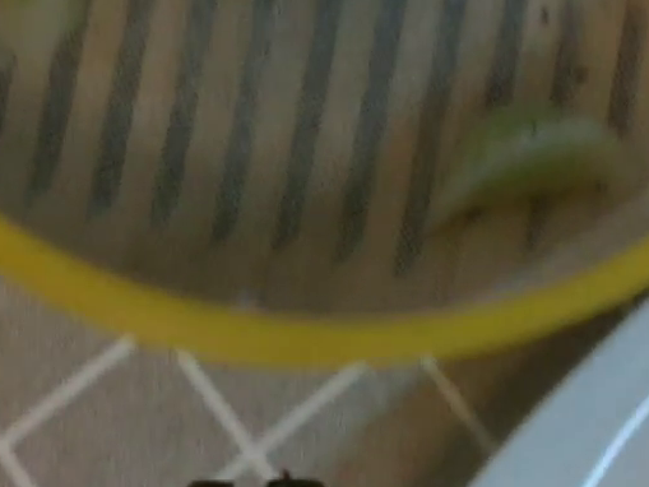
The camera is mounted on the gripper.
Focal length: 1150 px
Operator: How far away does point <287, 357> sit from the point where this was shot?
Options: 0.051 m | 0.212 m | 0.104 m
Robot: 0.212 m
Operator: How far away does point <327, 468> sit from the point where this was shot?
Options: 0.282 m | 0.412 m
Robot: 0.282 m
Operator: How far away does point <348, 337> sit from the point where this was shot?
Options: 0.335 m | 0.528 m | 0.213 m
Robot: 0.213 m
